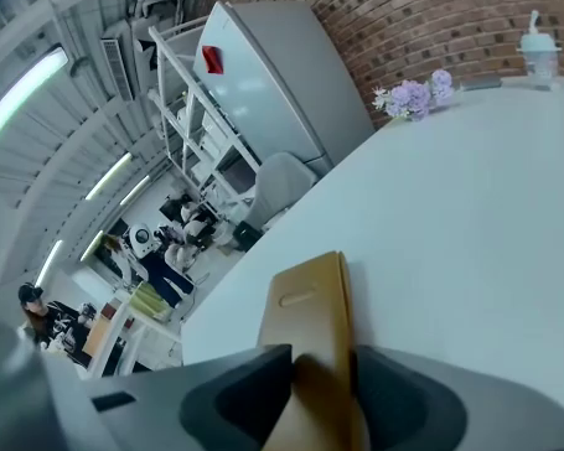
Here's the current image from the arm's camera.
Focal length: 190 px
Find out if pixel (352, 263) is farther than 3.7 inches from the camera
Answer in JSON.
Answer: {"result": true}
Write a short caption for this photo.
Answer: Gripper holding a brown object over a white table
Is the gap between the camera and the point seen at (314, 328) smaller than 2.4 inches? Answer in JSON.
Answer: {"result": false}
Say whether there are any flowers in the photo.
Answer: Yes, purple and white ones
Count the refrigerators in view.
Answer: One
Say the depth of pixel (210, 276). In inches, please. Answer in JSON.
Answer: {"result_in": 108.5}
